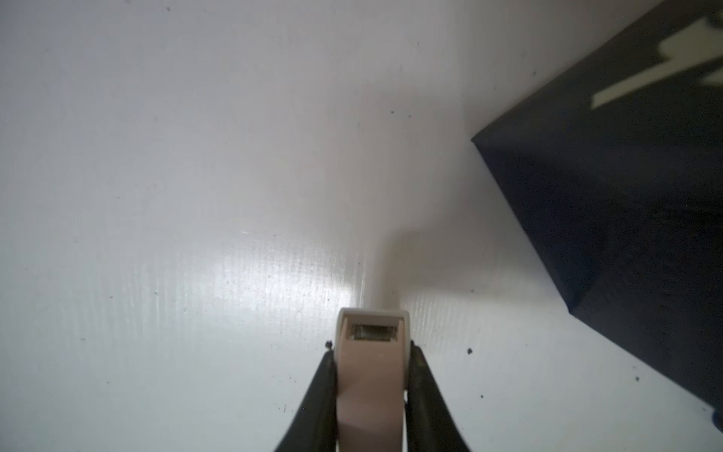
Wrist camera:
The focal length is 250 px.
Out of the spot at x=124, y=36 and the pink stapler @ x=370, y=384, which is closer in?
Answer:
The pink stapler @ x=370, y=384
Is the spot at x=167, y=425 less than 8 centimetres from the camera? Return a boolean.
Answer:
False
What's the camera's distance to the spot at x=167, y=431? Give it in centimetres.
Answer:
About 15 centimetres
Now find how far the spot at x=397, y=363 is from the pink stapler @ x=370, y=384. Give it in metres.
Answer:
About 0.01 metres
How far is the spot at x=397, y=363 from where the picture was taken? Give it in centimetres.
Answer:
About 7 centimetres
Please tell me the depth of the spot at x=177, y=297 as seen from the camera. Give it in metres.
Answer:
About 0.14 metres
